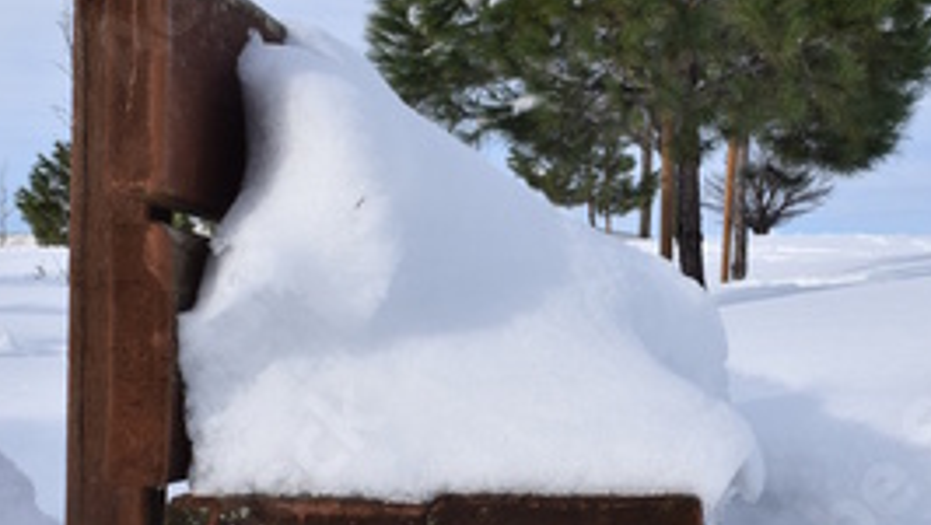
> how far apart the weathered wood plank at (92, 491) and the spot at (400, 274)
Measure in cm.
About 37.2cm.
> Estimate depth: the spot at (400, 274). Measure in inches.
About 78.0in.
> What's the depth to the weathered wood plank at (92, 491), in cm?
About 203.3cm.
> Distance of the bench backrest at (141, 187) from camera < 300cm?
Yep.
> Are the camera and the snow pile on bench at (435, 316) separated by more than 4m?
Nope.
